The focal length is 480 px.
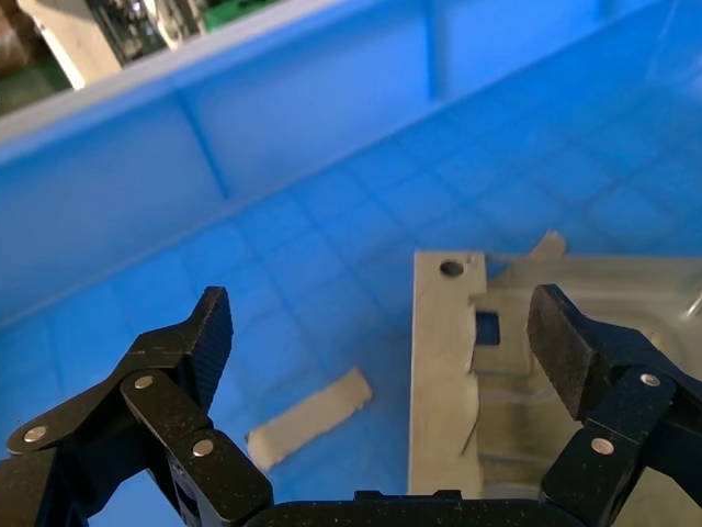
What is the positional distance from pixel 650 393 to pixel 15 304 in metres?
0.320

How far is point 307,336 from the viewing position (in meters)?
0.251

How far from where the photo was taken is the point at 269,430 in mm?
220

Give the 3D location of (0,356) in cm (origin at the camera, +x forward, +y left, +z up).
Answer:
(27.2, 20.4, -5.4)

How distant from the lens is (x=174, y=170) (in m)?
0.280

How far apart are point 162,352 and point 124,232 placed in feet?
0.642

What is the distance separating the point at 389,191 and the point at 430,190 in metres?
0.026

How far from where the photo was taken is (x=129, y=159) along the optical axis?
0.261m

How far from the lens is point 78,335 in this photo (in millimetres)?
274

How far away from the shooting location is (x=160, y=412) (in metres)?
0.097

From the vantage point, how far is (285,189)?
1.083 ft

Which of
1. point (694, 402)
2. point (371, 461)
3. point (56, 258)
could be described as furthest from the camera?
point (56, 258)

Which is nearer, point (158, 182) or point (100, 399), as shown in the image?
point (100, 399)

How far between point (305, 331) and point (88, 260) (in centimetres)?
14.4

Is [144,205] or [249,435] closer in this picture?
[249,435]

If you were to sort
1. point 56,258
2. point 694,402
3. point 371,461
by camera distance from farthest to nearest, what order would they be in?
point 56,258 → point 371,461 → point 694,402

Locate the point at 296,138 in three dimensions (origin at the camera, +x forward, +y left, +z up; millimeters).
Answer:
(312, 35, 81)

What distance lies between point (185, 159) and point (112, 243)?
69mm

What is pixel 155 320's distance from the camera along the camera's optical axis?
273 millimetres

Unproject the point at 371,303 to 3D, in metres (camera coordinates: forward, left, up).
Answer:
(0.260, -0.011, -0.022)

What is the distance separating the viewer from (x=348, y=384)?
0.230 meters

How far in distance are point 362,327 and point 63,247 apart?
0.588ft

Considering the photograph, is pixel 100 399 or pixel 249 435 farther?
pixel 249 435
